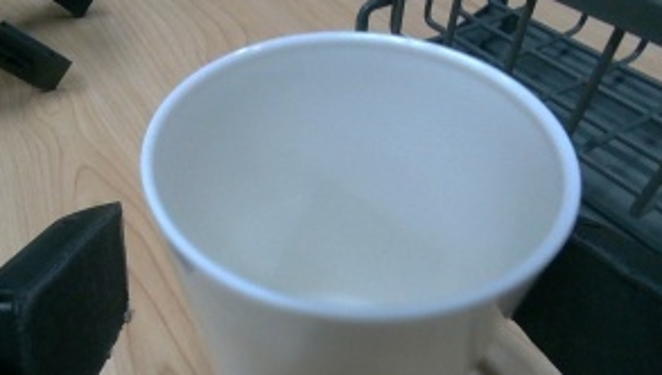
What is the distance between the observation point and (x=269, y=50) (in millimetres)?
110

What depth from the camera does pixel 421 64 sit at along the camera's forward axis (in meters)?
0.112

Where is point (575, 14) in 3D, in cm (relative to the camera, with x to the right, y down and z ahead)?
(15.8, -11.3, 34.7)

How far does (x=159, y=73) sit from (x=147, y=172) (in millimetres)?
233

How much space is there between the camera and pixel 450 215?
121mm

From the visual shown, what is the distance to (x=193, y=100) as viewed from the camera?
99mm

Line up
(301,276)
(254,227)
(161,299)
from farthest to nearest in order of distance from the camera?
(161,299), (301,276), (254,227)

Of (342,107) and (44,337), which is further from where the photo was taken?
(342,107)

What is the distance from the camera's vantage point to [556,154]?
0.285ft

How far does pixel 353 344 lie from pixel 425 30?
0.295 metres

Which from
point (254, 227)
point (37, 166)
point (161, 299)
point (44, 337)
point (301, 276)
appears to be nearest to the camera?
point (44, 337)

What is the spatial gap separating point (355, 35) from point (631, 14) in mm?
69

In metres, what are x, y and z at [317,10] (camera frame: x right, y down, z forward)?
(-0.011, -0.123, 0.349)

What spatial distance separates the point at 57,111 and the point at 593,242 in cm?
26.7

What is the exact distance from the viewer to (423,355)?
71 mm

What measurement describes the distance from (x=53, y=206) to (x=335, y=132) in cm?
15.2

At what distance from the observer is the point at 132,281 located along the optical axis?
0.181 m

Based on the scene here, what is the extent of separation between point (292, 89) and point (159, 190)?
0.048 meters

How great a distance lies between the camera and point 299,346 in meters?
0.069

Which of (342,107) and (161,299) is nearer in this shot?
(342,107)

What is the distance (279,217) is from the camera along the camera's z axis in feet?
0.434

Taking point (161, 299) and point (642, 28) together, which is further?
point (161, 299)

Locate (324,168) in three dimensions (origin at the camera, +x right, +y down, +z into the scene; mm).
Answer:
(-2, -5, 130)
